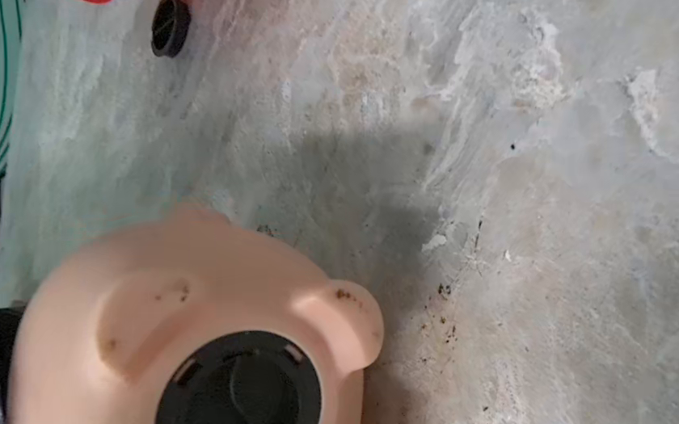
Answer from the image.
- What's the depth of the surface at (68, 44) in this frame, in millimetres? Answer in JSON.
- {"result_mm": 544}
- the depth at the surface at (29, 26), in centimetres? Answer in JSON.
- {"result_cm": 64.6}
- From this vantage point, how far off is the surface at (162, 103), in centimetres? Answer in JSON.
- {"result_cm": 37.9}
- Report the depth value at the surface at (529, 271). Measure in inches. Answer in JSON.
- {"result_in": 6.3}
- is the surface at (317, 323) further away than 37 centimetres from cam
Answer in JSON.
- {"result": false}
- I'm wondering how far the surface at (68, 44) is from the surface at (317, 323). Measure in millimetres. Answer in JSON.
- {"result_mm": 466}
